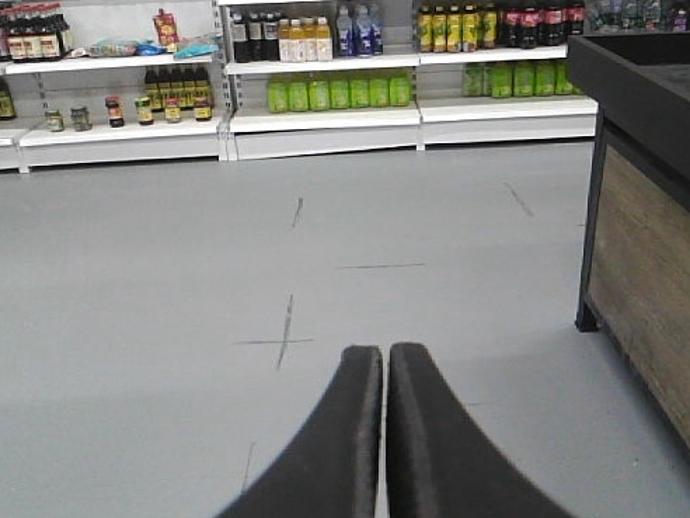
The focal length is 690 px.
Quick one: depth of the point at (219, 162) (meters)? Reply in plain English.
The camera sees the point at (219, 162) at a depth of 3.23 metres.
What is the distance between the camera and the point at (455, 295) (meters)? Reply in plain English.
The point at (455, 295) appears at a camera distance of 2.01 metres.
Checking: how far is the point at (136, 223) from my camera right now (meters)? Reply in plain English.
Judging by eye, the point at (136, 223) is 2.63 metres from the camera.
Give the 3D distance separating the point at (136, 223) and the point at (219, 162). I need it in meters. Reply in plain English.
In the real scene, the point at (136, 223) and the point at (219, 162) are separated by 0.71 metres, point to point.
